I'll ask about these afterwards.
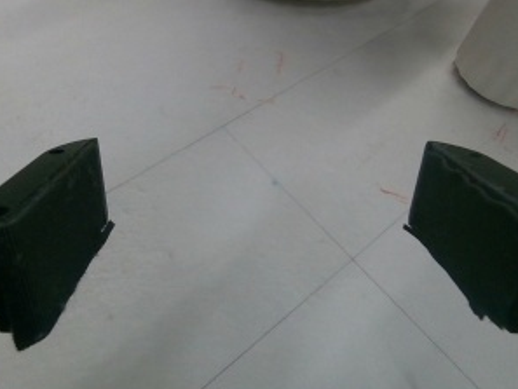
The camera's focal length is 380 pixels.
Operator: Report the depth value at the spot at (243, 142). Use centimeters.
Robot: 19.4
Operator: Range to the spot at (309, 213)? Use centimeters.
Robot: 17.6
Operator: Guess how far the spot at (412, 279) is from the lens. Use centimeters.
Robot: 16.4
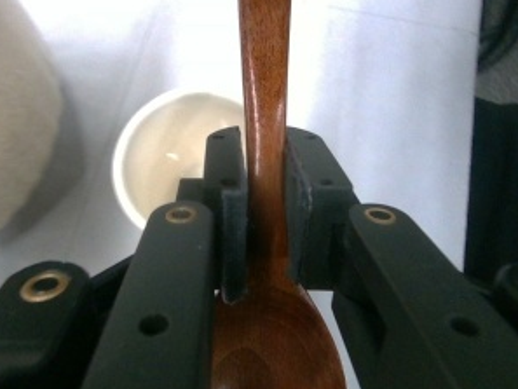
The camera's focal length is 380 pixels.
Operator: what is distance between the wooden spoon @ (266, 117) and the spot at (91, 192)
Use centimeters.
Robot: 14.4
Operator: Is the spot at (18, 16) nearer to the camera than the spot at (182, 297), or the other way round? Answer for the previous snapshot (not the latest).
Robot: spot at (182, 297)
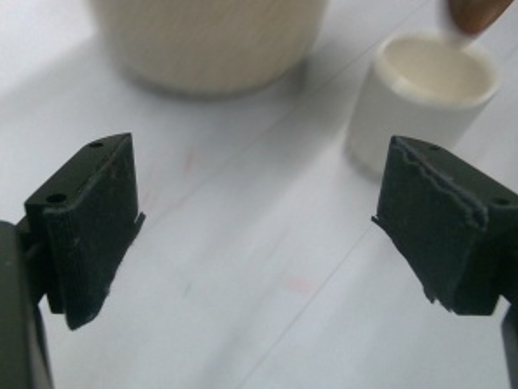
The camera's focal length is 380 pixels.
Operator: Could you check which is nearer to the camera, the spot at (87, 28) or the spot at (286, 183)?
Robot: spot at (286, 183)
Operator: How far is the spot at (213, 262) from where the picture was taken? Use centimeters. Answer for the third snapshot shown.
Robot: 20.2
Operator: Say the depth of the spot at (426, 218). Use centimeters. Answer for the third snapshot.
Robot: 9.5
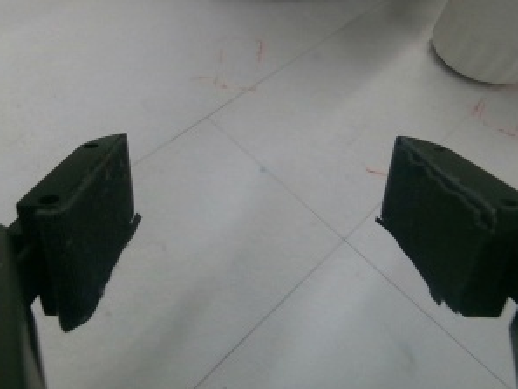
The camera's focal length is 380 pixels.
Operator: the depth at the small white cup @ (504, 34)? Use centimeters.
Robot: 19.7
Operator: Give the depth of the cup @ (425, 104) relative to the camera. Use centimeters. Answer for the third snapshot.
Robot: 19.0
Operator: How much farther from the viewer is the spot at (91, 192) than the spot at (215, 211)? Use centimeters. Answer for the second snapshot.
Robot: 11.8
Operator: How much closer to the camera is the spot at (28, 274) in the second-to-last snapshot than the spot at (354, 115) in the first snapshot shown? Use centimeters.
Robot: 14.5
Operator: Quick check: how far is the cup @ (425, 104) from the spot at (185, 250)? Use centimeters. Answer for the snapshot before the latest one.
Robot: 14.2
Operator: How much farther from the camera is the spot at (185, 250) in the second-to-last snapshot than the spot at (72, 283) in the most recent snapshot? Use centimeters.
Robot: 12.8
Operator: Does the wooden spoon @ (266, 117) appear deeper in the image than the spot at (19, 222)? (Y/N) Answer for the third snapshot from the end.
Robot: N
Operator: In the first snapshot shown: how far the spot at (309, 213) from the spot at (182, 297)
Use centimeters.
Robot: 6.8
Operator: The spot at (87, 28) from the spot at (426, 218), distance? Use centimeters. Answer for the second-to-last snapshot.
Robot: 32.2
